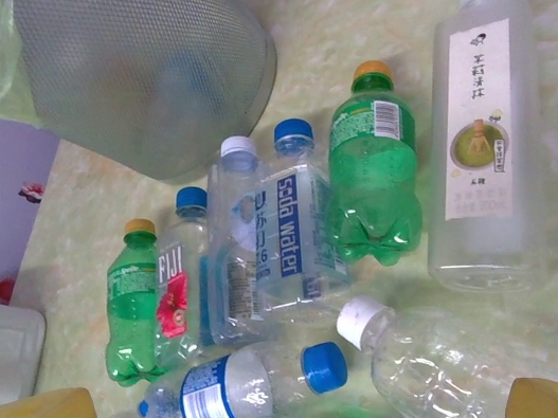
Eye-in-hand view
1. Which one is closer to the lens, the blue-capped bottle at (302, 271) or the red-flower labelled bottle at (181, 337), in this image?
The blue-capped bottle is closer to the camera.
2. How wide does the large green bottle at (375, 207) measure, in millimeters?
My estimate is 57 millimeters.
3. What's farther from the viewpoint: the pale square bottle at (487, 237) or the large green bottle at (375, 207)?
That's the large green bottle.
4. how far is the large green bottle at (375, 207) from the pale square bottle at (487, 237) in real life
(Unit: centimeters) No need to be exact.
It's about 6 centimeters.
